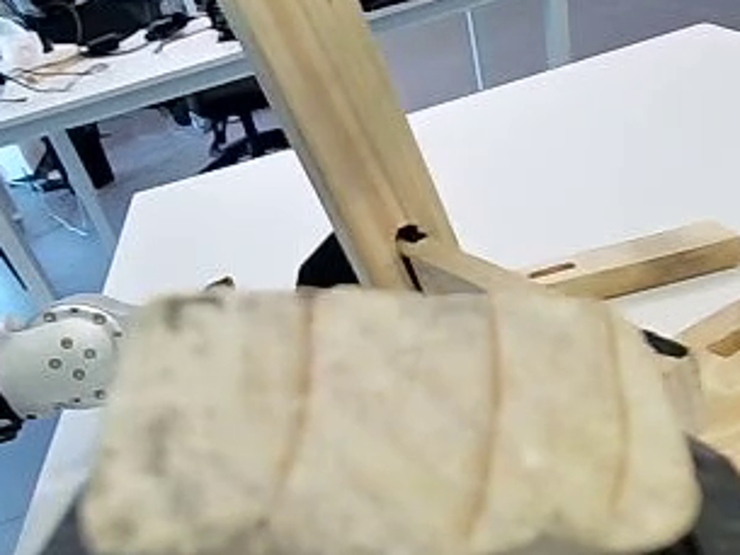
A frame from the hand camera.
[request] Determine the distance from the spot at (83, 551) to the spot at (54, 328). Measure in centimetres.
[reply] About 36.2 centimeters
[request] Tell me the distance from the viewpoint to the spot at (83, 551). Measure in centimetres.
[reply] About 6.5 centimeters
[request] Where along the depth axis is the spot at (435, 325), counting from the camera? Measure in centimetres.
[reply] About 6.7 centimeters
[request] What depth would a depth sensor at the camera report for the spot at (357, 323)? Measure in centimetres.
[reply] About 6.7 centimeters
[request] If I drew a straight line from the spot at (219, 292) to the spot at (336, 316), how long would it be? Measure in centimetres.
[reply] About 1.1 centimeters
